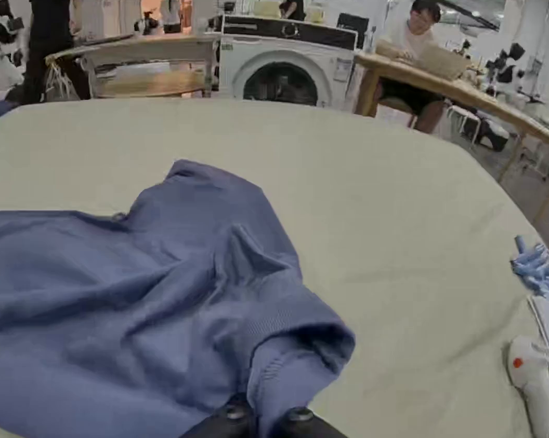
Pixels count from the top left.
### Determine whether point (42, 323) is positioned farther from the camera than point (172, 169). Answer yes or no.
No

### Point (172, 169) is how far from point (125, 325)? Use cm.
25.0

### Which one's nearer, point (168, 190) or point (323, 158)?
point (168, 190)

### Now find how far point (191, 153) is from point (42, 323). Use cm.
41.1

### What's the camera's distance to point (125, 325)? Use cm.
18.6

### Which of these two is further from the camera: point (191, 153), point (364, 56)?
point (364, 56)

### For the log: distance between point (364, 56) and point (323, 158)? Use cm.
95.3

